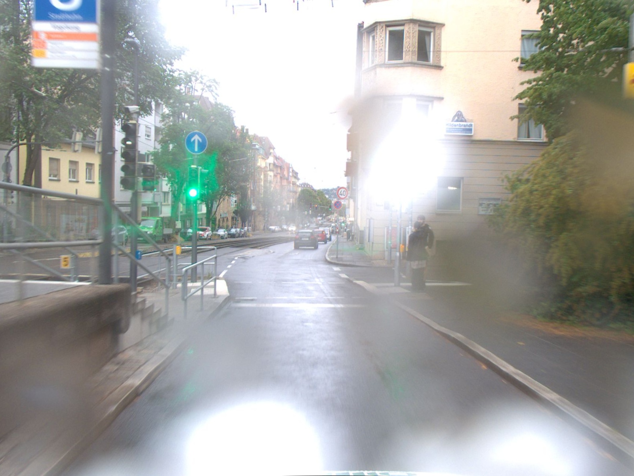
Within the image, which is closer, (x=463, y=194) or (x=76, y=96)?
(x=463, y=194)

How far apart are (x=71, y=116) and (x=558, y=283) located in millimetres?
29544

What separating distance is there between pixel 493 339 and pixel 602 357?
1531 millimetres

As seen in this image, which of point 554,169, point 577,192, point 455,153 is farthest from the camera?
point 455,153

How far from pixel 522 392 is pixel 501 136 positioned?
24024mm

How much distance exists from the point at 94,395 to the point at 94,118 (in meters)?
31.3

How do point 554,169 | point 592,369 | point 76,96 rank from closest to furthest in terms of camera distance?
1. point 592,369
2. point 554,169
3. point 76,96

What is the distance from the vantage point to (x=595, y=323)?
9491mm

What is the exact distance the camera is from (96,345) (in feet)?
20.9

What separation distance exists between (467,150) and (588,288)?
64.3 ft

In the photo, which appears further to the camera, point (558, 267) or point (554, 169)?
point (554, 169)

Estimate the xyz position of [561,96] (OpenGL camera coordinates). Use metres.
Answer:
(7.82, 4.32, -20.27)

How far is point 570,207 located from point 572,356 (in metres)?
3.77

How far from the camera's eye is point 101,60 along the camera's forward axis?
720 cm

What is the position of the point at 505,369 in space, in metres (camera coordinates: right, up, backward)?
(2.09, -1.39, -7.06)

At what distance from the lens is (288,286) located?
1690cm

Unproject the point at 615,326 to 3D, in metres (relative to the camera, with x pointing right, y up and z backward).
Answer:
(4.53, -1.27, -9.61)

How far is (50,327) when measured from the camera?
4898mm

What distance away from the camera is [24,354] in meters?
4.49

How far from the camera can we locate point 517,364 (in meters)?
6.96

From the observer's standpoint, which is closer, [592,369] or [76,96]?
[592,369]

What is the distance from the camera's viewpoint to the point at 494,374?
688 centimetres

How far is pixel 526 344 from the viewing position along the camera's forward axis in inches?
321
